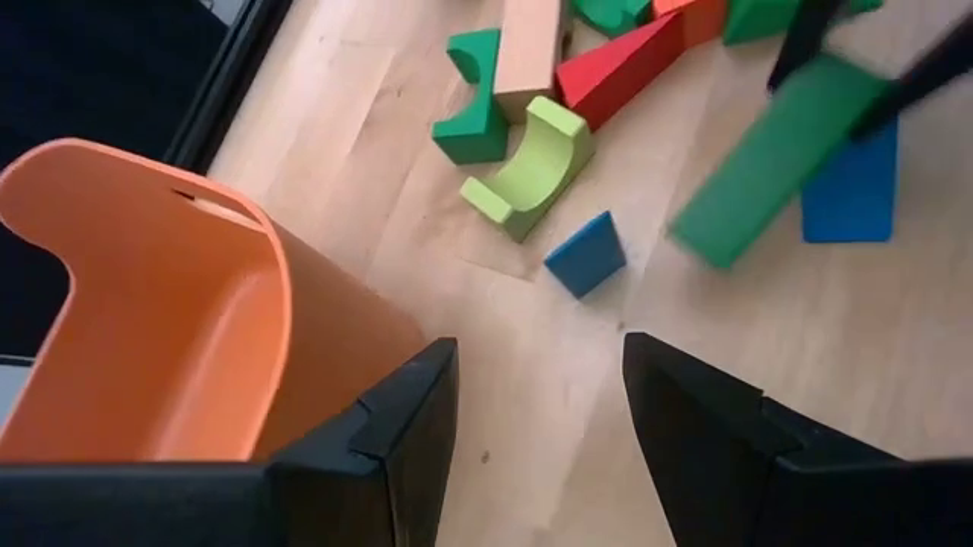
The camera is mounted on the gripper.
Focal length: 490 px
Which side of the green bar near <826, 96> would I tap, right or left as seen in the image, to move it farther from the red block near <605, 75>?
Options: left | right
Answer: left
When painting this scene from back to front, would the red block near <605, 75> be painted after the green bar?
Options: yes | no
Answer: no
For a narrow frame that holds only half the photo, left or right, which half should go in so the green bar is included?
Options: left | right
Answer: right
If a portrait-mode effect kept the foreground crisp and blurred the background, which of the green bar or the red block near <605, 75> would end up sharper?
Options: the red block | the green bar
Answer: the green bar
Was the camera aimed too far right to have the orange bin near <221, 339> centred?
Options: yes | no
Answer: yes
